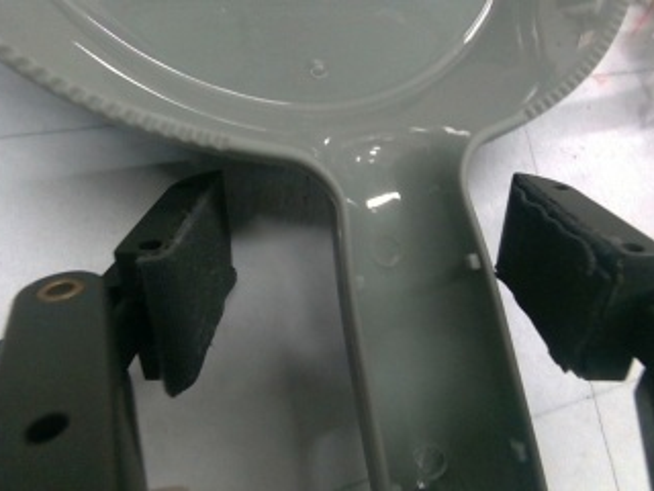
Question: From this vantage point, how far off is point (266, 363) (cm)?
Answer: The depth is 10.2 centimetres.

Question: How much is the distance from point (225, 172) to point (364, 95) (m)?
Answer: About 0.041 metres, straight-line.

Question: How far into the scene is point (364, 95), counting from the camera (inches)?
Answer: 4.5 inches from the camera.

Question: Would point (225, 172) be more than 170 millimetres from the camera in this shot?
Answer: No

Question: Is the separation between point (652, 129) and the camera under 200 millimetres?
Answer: Yes

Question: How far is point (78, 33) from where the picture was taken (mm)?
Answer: Roughly 102 millimetres.

